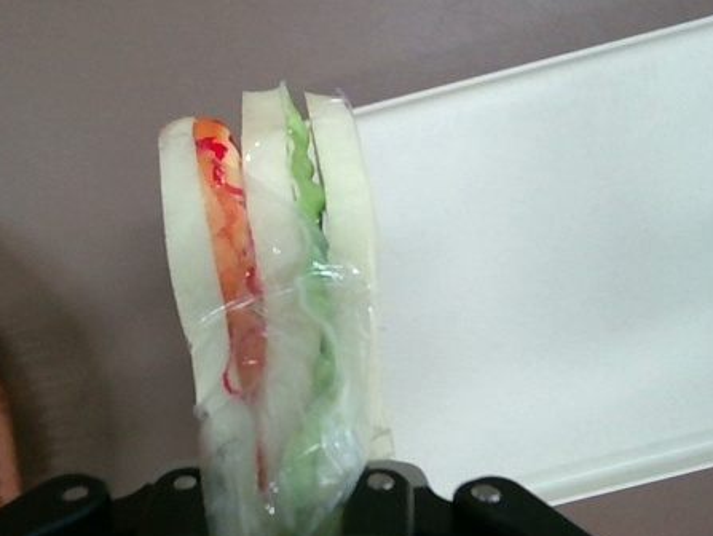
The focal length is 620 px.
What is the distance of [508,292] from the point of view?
374 mm

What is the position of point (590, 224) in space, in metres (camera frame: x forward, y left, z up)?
(0.366, -0.139, 0.026)

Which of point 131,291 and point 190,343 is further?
point 131,291

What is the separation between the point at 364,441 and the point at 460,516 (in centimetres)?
2.2

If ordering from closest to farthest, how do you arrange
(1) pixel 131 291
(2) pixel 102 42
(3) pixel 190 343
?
(3) pixel 190 343 → (2) pixel 102 42 → (1) pixel 131 291

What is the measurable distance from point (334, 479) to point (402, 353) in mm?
267

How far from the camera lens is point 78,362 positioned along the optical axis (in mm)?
376

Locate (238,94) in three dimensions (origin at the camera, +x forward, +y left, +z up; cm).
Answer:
(34.5, 6.7, 9.8)

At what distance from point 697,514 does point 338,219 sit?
1.271ft

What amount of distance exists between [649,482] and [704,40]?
0.273m

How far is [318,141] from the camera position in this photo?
156 mm

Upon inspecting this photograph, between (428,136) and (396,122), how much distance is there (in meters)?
0.020

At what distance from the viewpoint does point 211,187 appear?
0.149m

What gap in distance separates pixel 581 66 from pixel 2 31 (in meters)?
0.325

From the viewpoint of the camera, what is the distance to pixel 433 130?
350mm

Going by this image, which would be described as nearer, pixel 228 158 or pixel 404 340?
pixel 228 158

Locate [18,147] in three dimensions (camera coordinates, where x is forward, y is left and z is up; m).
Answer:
(0.347, 0.194, 0.069)

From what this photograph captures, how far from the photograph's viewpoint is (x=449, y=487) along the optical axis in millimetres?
399

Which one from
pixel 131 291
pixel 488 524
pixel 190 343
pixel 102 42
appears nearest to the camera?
pixel 488 524

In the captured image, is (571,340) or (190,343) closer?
(190,343)

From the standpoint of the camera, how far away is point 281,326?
132mm

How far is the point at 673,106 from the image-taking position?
0.352 m

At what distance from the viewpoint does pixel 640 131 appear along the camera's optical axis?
0.355 m
